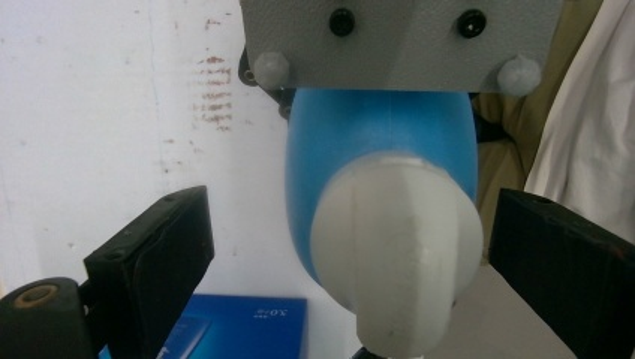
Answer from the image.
1. Give me the depth of the blue bottle at [382, 135]. Answer in centimetres. Number only.
8
2. Give me the depth of the point at [204, 166]. Answer in centimetres. Number only.
34
3. Give me the depth of the point at [560, 63]. Answer in centimetres. Number only.
38
4. Give me the depth of the point at [291, 289]. Answer in centimetres. Number only.
37
